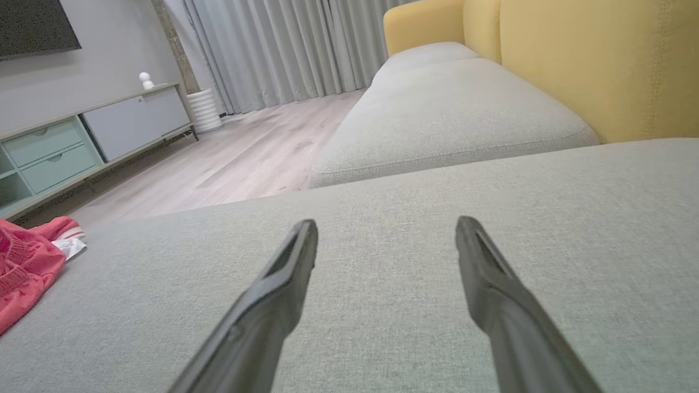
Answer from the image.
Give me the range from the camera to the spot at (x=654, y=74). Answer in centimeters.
around 46.5 cm
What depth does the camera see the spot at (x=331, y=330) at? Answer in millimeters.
around 235 mm
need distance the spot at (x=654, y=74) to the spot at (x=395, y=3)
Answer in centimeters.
around 335.1 cm
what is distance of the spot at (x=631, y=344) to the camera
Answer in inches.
around 6.8 in
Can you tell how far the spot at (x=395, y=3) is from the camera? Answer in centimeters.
around 335.1 cm
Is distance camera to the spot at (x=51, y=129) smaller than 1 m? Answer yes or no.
no
